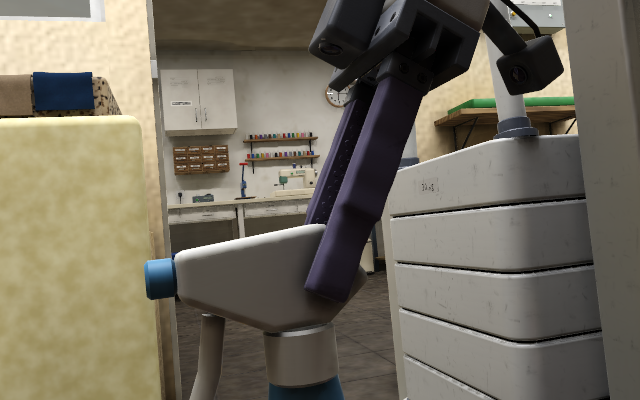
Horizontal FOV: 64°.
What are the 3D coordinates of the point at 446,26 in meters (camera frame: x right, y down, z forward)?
(0.054, -0.074, 0.219)

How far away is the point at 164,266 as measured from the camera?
0.206 meters

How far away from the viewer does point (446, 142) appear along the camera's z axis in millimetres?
1982

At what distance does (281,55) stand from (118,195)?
4.850m

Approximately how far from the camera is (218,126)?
506.9cm

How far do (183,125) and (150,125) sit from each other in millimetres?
3404

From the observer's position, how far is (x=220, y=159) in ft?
16.933

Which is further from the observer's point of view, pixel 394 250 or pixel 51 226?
pixel 51 226

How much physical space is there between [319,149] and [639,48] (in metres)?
5.147

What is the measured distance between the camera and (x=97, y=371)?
98.2 centimetres

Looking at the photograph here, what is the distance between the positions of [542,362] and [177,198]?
4.913m

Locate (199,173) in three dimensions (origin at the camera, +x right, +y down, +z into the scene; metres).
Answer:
(-1.227, -0.270, 5.238)

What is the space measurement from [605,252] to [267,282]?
1.569 ft

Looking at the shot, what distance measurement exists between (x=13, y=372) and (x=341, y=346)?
1.536 meters

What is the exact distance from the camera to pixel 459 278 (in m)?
0.697

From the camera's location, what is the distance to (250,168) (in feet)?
17.786

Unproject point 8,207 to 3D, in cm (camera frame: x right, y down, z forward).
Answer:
(-58.4, 1.4, 96.3)

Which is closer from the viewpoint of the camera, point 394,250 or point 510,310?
point 510,310

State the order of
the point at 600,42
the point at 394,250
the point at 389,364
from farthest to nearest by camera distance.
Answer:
the point at 389,364 → the point at 394,250 → the point at 600,42

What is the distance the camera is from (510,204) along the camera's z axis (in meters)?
0.604

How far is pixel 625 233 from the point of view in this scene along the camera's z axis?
1.740 feet

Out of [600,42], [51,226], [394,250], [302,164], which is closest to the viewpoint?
[600,42]

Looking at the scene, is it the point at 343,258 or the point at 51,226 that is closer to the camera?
the point at 343,258
